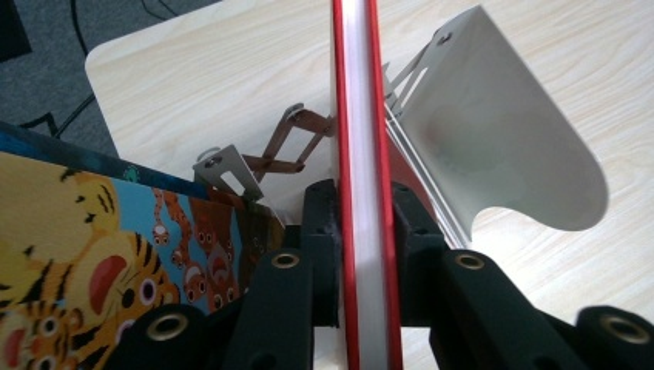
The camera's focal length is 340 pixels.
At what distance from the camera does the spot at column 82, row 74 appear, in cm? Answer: 100.6
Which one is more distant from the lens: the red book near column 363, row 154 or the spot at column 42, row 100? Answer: spot at column 42, row 100
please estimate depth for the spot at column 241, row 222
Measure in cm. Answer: 20.3
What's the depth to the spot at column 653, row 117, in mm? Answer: 368
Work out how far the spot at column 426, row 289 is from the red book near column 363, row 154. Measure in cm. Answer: 3.6
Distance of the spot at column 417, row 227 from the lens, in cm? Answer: 7.9
